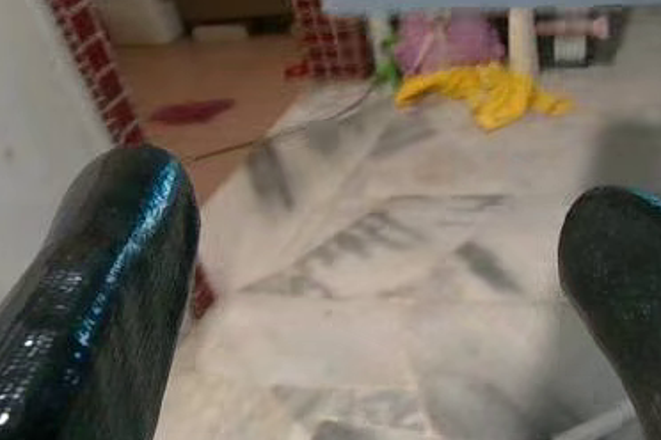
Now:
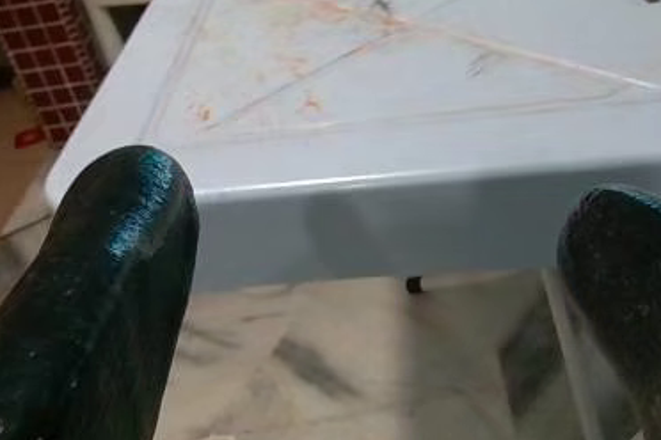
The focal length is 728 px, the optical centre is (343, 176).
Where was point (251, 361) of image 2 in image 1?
[437, 253]
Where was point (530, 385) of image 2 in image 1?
out of view
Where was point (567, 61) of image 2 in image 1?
out of view
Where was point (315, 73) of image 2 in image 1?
out of view
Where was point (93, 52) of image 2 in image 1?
hidden
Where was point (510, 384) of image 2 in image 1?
hidden
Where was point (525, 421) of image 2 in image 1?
hidden
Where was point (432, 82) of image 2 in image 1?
out of view
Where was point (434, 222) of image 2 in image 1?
out of view
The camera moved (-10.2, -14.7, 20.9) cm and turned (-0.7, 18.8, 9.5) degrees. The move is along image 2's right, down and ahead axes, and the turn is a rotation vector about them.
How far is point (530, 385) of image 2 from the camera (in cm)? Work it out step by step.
Match in image 1: out of view, so can't triangulate
Depth ≈ 95.7 cm
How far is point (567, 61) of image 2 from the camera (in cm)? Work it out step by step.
Match in image 1: out of view, so can't triangulate
Depth ≈ 26.7 cm
